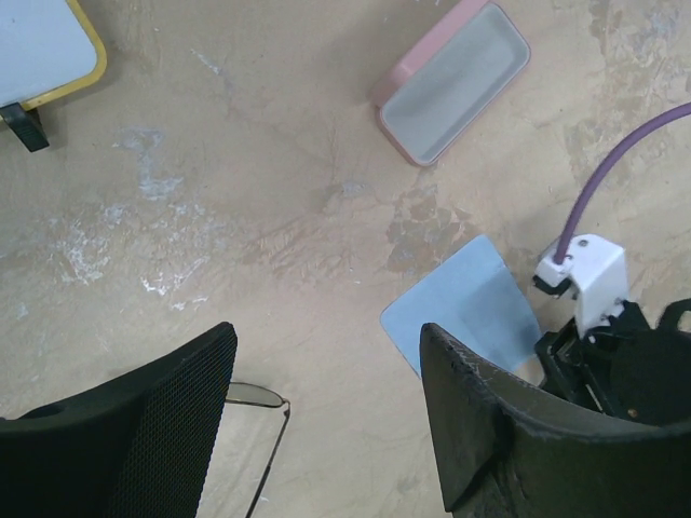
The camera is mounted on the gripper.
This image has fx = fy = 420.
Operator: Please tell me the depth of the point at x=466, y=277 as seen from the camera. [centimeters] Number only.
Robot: 40.9
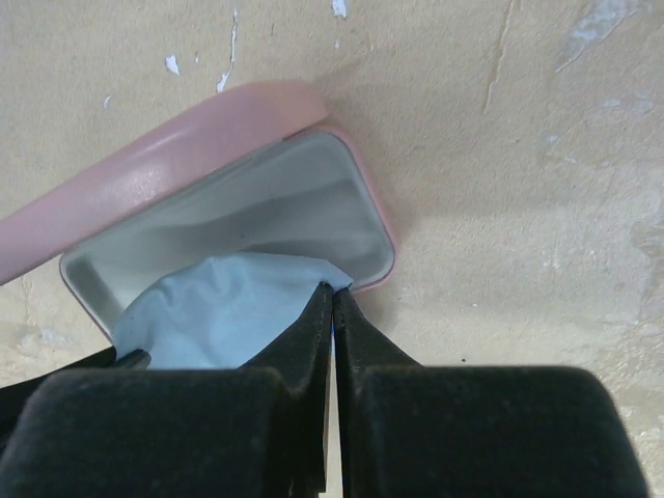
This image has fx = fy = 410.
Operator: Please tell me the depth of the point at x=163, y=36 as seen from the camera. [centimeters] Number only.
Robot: 16.0
